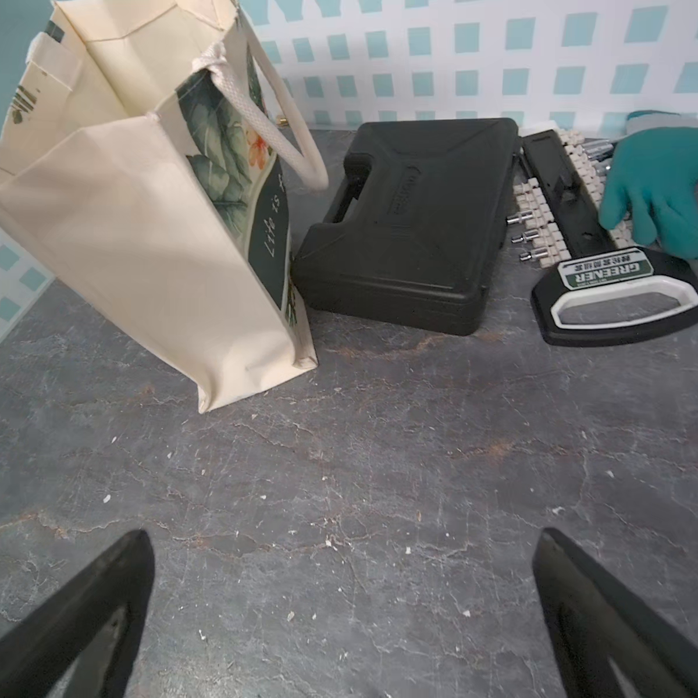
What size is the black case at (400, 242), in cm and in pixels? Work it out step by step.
Physical size ≈ 22.9 cm
Edge pixels: (385, 321), (423, 121)
Size in the image = sqrt((423 - 385)^2 + (321 - 121)^2) = 204 px
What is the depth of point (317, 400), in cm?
38.6
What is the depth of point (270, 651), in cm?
29.1
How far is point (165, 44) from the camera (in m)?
0.38
